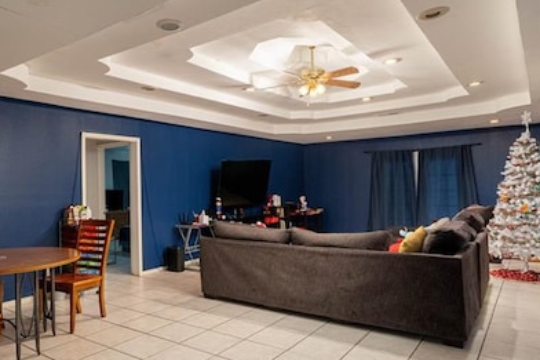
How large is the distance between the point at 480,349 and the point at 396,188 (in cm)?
558

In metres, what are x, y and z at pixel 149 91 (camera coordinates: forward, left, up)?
(4.82, 1.57, 1.14)

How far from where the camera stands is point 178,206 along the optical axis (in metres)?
6.23

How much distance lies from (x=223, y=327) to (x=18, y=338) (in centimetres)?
169

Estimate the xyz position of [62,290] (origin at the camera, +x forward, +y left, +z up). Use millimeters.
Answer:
(3313, 1916, -1019)

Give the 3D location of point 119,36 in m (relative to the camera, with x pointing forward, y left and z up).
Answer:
(2.93, 1.21, 1.14)

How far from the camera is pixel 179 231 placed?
6.24 meters

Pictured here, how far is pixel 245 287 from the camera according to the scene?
4.11m

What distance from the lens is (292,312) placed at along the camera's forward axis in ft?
13.1

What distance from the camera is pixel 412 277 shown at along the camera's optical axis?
337 centimetres

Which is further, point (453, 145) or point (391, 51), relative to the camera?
point (453, 145)

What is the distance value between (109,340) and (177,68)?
294 cm

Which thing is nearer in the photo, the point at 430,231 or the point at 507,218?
the point at 430,231

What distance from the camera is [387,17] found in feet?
11.3

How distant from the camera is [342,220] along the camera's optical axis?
9.29 metres

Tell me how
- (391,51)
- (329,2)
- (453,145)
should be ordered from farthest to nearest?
(453,145) → (391,51) → (329,2)

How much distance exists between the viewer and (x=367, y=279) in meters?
3.53

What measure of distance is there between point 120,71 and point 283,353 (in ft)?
11.0

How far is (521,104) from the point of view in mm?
5871

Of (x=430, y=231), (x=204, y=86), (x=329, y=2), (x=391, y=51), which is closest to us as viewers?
(x=329, y=2)

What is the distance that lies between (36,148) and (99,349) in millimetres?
2673

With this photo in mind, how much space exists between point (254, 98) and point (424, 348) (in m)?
4.13

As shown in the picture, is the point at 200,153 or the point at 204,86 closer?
the point at 204,86
